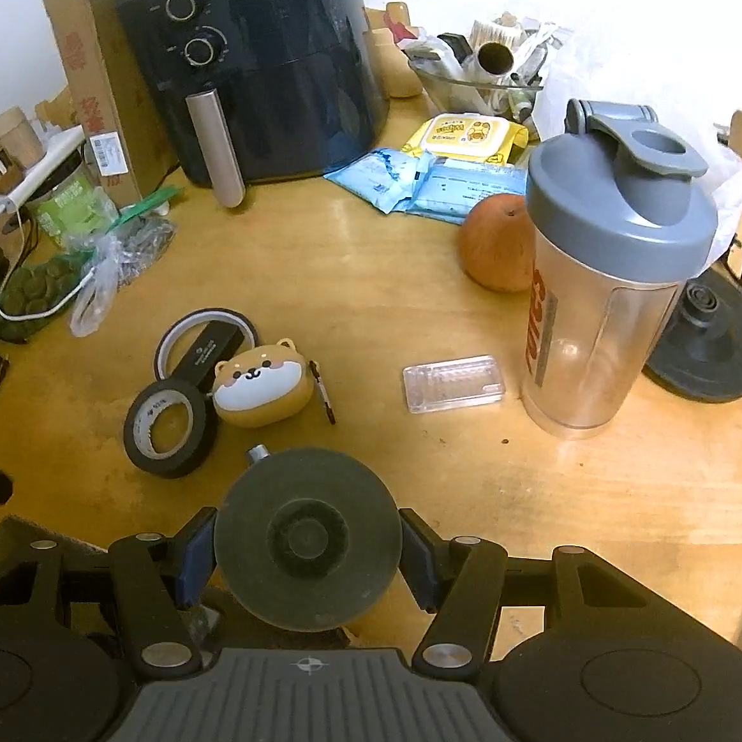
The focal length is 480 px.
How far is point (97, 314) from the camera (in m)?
0.464
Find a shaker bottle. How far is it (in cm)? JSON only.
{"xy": [624, 224], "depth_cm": 14.0}
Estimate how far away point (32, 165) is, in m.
0.457
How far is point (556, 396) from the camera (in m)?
0.255
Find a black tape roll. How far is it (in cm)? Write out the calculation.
Position in the image: (163, 394)
Endpoints: (150, 473), (191, 384)
Span in pixels = √((191 - 150)² + (473 - 384)²) = 98 px
Real span ≈ 7.0 cm
Depth = focal length × real span / span in pixels = 480 × 7.0 / 98 = 34.3 cm
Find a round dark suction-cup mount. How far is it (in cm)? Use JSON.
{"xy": [709, 354], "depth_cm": 25.9}
